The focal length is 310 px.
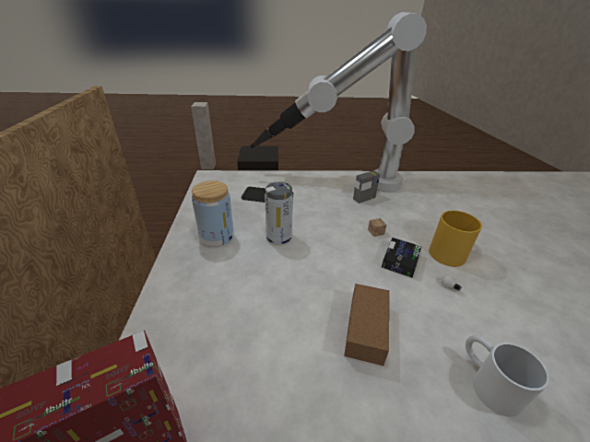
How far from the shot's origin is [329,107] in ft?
2.721

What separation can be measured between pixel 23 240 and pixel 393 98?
91.2 cm

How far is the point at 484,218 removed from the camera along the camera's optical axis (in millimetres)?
871

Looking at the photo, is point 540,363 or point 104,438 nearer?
point 104,438

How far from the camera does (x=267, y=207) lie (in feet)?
2.298

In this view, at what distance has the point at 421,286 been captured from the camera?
2.155 feet

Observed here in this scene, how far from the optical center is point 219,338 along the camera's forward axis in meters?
0.546

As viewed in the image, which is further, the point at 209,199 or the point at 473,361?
the point at 209,199

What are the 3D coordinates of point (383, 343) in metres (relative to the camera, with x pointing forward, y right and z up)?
(0.498, 0.140, -0.194)

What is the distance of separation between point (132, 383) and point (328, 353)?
0.326 m

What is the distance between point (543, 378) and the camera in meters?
0.433

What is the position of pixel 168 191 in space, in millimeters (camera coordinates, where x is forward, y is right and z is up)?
(2411, -975, 223)

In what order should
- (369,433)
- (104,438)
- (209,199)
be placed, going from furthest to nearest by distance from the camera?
(209,199) > (369,433) > (104,438)

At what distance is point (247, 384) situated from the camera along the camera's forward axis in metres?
0.483

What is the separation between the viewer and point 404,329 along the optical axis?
22.49 inches

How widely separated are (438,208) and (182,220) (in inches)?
28.26

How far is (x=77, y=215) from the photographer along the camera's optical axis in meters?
0.795

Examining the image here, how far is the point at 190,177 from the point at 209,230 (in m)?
2.059

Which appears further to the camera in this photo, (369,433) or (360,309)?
(360,309)

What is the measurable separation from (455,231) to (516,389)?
0.318 meters

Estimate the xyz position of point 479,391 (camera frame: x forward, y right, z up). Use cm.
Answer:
(47.2, 27.8, -25.7)

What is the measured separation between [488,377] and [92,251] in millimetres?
937

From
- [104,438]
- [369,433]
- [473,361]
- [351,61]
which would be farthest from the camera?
[351,61]
